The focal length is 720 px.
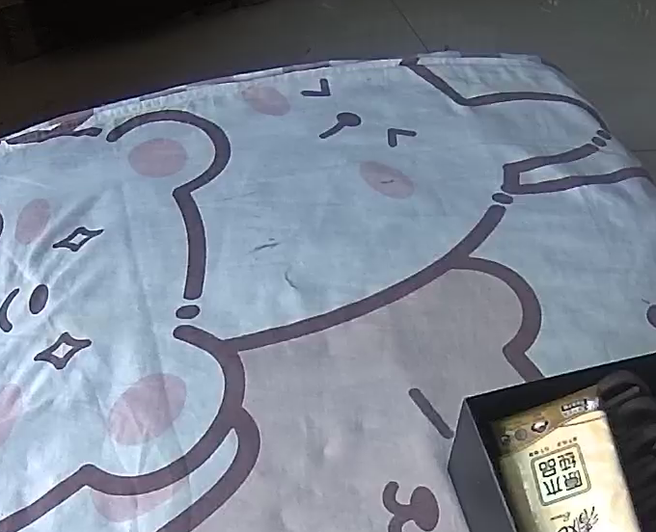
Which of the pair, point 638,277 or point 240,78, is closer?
point 638,277

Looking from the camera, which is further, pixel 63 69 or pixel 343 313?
pixel 63 69

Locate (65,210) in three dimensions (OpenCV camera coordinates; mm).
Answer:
(-198, -50, 525)

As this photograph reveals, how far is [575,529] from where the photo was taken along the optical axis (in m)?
0.27

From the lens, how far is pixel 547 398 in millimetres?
326

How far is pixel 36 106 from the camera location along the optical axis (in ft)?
3.10

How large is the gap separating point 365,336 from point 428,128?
0.713 ft

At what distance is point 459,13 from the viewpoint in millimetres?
1072

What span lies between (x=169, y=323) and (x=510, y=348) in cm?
20.8

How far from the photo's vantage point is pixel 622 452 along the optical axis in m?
0.31

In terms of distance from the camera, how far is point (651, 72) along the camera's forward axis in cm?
96.9

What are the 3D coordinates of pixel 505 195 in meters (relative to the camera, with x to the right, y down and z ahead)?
(0.126, -0.055, 0.510)

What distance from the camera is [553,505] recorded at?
0.922 ft

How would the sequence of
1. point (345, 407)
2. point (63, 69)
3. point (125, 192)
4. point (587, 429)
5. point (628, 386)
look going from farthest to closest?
1. point (63, 69)
2. point (125, 192)
3. point (345, 407)
4. point (628, 386)
5. point (587, 429)

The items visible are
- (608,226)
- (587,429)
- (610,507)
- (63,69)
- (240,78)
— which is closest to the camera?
(610,507)

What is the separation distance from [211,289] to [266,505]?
156mm

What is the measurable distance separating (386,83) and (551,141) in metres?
0.15

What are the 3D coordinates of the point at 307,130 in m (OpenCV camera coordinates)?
(-0.017, -0.109, 0.569)

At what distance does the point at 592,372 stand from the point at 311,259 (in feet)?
0.67

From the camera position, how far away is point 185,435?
38.3 cm

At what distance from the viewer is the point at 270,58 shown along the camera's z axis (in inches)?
38.79

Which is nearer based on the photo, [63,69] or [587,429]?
[587,429]

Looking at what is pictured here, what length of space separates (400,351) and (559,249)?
141mm
